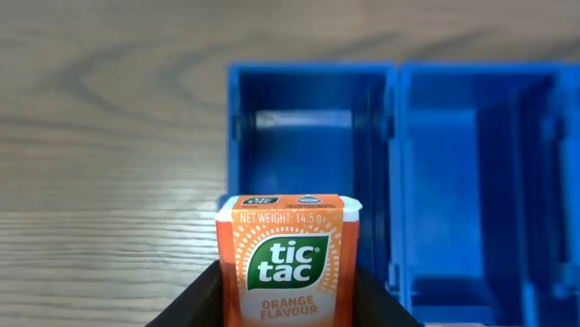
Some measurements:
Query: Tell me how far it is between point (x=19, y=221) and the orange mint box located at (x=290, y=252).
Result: Around 28.7 cm.
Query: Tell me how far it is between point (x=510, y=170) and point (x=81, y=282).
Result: Around 33.9 cm.
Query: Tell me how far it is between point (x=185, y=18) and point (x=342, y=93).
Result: Around 16.0 cm.
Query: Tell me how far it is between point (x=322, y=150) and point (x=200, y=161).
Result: Around 10.2 cm.
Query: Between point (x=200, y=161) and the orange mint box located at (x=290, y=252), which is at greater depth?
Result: Point (x=200, y=161).
